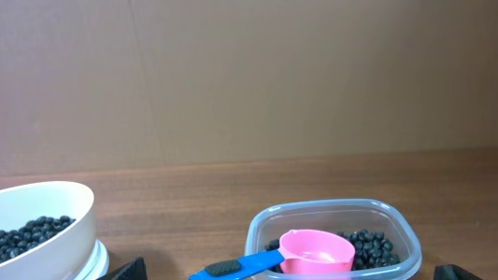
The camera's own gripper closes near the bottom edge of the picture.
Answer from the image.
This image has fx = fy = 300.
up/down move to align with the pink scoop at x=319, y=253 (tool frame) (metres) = 0.140 down
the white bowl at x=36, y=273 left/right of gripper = left
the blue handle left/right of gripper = left
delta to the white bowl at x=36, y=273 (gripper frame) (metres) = 0.219 to the left / 0.117 down / 0.121 forward
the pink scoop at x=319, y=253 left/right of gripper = right
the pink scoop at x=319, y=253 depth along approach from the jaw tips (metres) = 0.176
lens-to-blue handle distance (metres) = 0.245
